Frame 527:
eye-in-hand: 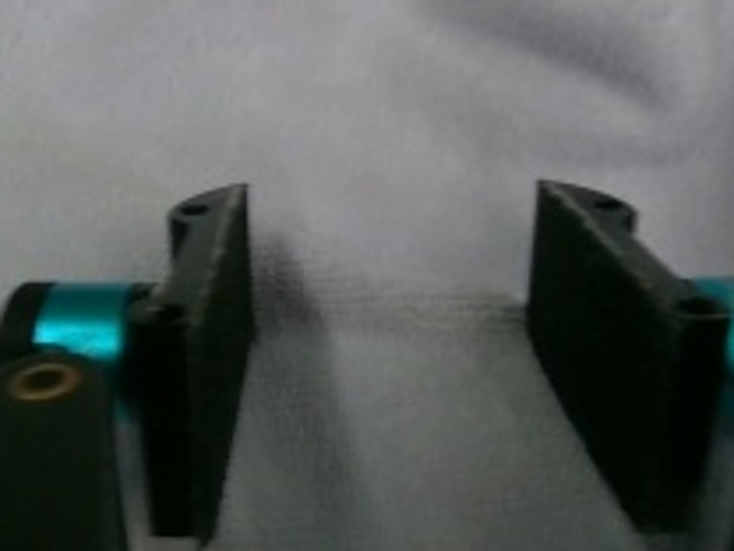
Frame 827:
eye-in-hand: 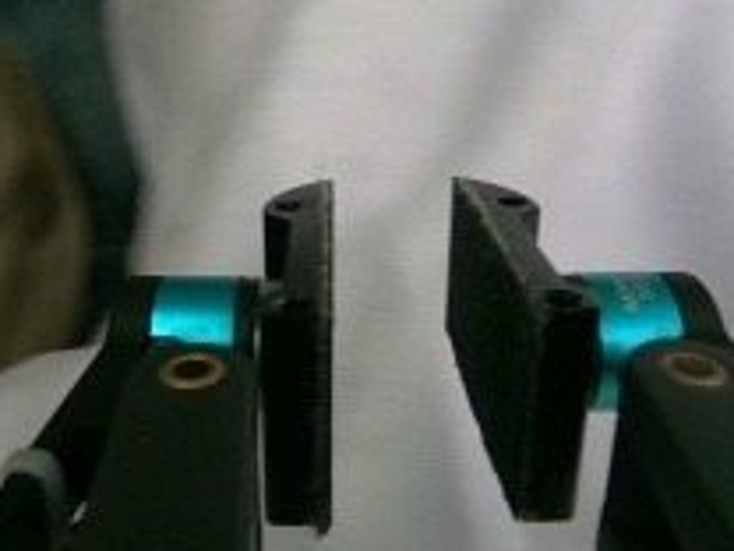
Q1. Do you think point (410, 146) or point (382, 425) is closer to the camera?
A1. point (382, 425)

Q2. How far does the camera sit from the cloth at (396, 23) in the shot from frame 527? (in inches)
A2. 6.3

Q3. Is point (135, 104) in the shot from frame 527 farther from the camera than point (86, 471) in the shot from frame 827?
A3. Yes.

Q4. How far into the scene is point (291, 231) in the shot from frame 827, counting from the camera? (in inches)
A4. 3.5

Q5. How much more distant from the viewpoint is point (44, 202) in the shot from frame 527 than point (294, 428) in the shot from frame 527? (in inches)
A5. 1.4

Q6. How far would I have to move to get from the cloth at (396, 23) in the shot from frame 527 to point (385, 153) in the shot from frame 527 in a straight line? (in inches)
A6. 1.4

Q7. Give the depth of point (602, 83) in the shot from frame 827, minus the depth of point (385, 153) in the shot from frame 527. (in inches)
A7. 1.6

